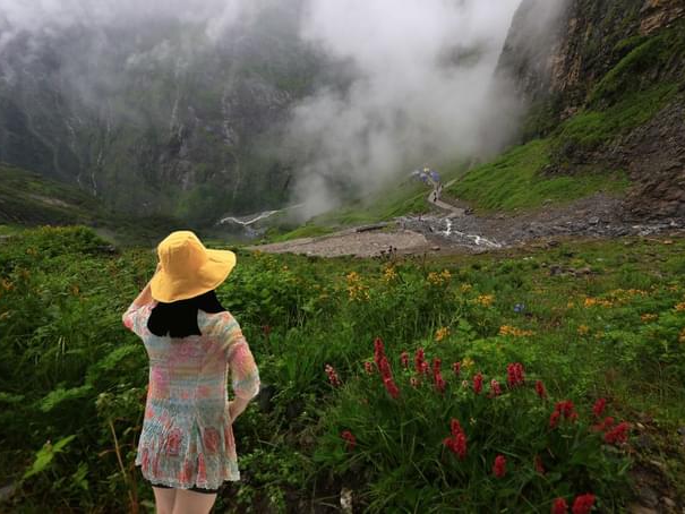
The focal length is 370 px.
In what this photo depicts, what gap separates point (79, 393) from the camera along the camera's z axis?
3.86 meters

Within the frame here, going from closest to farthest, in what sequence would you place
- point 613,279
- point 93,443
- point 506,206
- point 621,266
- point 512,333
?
point 93,443
point 512,333
point 613,279
point 621,266
point 506,206

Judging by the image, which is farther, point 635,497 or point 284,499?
point 284,499

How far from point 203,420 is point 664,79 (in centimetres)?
5690

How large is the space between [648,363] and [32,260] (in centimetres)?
1272

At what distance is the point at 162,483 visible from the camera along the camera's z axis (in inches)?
120

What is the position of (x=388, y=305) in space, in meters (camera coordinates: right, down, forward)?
(0.71, 0.73, 5.65)

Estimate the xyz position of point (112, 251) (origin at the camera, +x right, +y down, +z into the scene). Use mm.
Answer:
(-9619, -212, 16047)

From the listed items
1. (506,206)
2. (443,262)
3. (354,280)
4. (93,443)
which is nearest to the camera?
(93,443)

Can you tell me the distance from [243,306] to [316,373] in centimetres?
271

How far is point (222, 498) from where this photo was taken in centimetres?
364

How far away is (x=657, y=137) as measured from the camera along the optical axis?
30.8 m

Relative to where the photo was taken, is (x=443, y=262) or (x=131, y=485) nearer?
(x=131, y=485)

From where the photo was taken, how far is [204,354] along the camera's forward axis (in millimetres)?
2907

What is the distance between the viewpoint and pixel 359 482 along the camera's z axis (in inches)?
126

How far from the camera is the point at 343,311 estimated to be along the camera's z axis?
603 centimetres

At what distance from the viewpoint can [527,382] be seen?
335cm

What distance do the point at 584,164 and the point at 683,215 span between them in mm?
22554

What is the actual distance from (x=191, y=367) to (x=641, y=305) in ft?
24.4

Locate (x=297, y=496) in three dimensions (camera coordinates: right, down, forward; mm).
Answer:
(-403, 2160, 3386)

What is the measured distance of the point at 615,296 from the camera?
27.8 feet

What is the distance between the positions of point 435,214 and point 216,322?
216ft

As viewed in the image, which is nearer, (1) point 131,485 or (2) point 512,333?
(1) point 131,485
